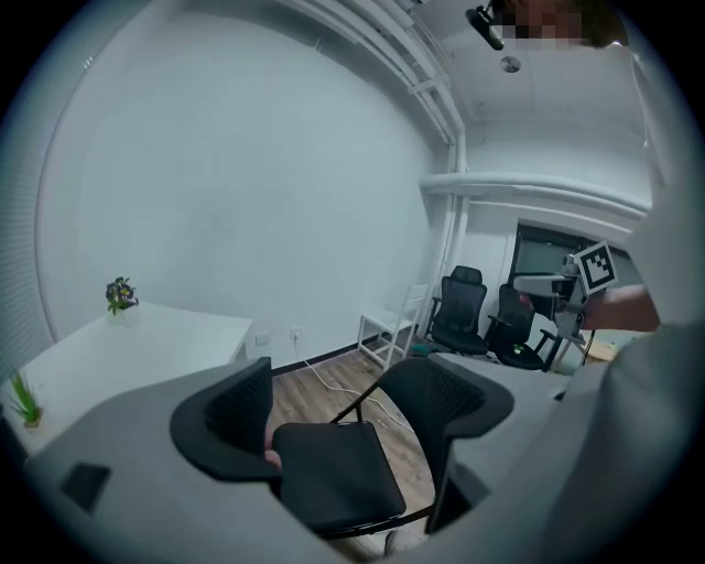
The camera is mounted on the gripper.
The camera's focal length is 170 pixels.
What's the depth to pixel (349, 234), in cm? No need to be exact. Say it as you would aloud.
one hundred thirty-two centimetres
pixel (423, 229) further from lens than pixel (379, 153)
yes
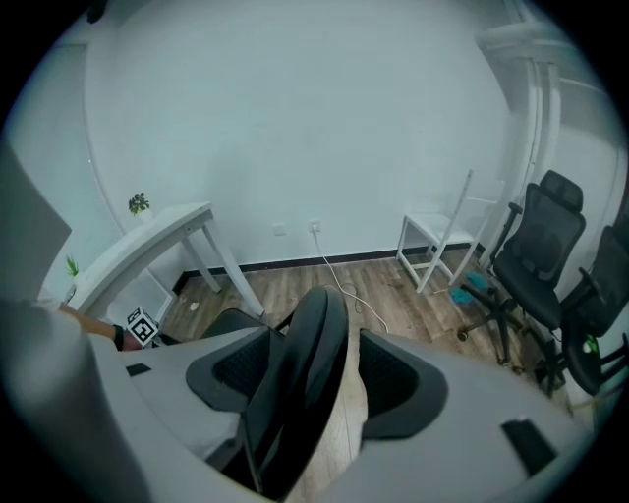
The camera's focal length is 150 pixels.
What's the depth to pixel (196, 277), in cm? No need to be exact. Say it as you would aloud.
one hundred twenty-seven centimetres
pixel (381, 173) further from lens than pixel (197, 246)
no
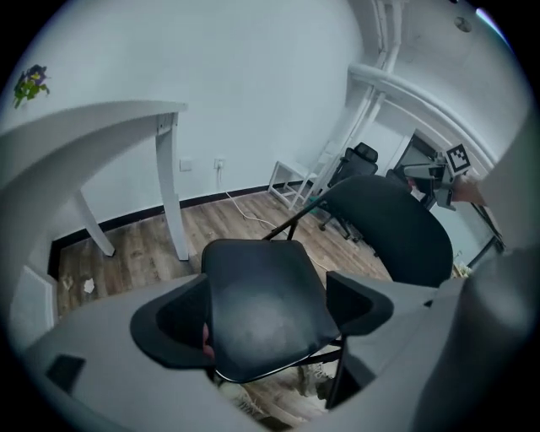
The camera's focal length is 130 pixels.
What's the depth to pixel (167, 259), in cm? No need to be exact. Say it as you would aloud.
sixty-one centimetres
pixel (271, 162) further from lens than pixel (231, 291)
yes
